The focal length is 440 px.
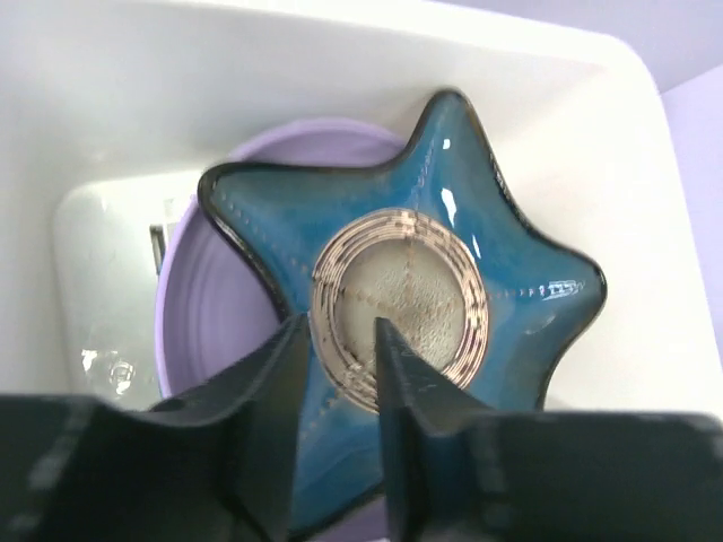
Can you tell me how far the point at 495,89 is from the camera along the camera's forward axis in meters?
0.250

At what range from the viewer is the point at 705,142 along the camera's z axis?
55.0 cm

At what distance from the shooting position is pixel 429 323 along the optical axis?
23.2cm

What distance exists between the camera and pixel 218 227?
169 mm

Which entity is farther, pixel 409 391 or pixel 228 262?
pixel 228 262

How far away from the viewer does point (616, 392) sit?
29.2cm

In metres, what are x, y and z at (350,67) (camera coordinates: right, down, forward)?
(-0.004, -0.092, 0.197)

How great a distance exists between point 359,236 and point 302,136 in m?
0.054

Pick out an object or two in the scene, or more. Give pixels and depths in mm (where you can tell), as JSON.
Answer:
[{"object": "navy star-shaped plate", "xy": [453, 215], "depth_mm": 239}, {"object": "lavender plate", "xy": [203, 305]}]

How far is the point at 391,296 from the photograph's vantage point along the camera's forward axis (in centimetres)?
22.1

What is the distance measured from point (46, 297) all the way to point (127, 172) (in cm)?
7.9

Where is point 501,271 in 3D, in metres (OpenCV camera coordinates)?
(0.079, -0.001, 0.246)

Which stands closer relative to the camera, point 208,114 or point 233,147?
point 208,114

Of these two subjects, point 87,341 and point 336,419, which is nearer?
point 336,419

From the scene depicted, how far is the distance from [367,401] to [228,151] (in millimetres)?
159

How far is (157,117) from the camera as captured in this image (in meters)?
0.201

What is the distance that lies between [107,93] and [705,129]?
2.165ft

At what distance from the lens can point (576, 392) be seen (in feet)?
1.043
